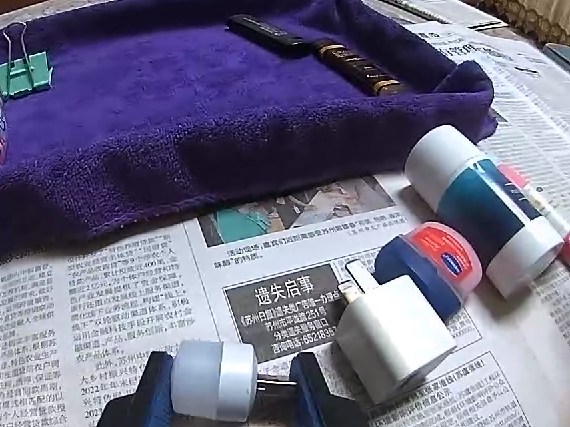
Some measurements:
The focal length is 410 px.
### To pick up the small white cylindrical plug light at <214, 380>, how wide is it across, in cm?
About 2.3 centimetres

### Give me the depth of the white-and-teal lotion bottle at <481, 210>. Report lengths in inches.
About 5.5 inches

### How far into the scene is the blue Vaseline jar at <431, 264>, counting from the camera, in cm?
About 13.0 centimetres

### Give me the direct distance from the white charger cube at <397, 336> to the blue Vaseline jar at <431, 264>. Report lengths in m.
About 0.037 metres

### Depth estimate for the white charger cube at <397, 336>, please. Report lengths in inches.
About 4.2 inches

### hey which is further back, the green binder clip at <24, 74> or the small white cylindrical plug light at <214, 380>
The green binder clip

